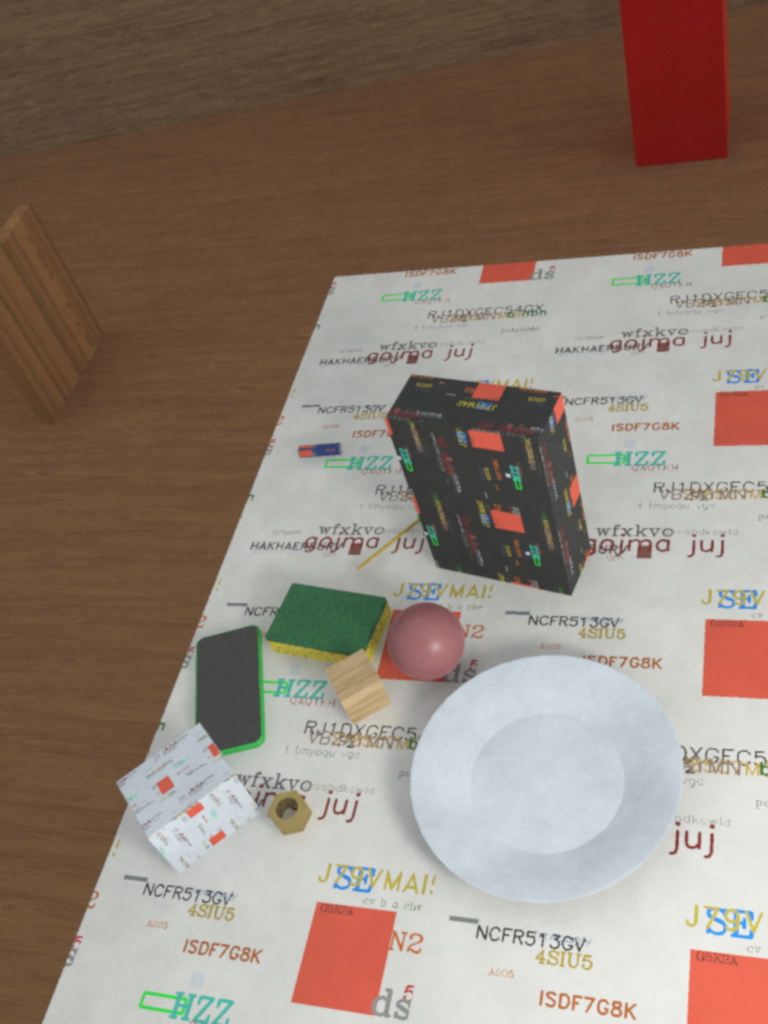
Question: Check: the nut @ (285, 803) nearer than 50 centimeters to camera? True or false?
Answer: false

Question: Compute the depth of the box @ (187, 798) in camera coordinates.
Answer: 93.6 centimeters

Question: In this picture, how far from the camera is the surface at (197, 667)?
Answer: 110.8 centimeters

Question: More than 60 centimeters between the camera and the surface at (400, 505)? True or false?
Answer: true

Question: Measure the box @ (187, 798) to the surface at (400, 505), straight line.
Answer: 40.6 centimeters

Question: Let me know the depth of the ball @ (426, 641).
Answer: 98.7 centimeters

Question: Depth of the surface at (351, 672) from the viewer?
Answer: 101.4 centimeters

